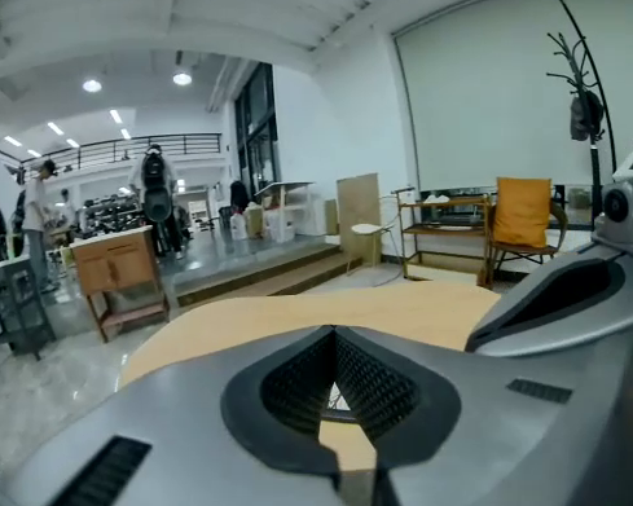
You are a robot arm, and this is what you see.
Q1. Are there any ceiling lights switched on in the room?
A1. Yes, several are on.

Q2. how about pixel 473,88, is it farther than 0.5 metres from the camera
True or false?
A2. true

Q3. please estimate depth for the tabletop located at 259,321
I need it in metres. Just the number.
A3. 0.54

Q4. Need to know how much deeper pixel 374,193 is than pixel 241,304. I need it in metres. Just the number.
A4. 1.35

Q5. does pixel 471,286 sit closer to the lens than pixel 337,69 does
True or false?
A5. true

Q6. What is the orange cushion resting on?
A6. A chair

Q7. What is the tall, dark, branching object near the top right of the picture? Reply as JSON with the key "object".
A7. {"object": "coat stand"}

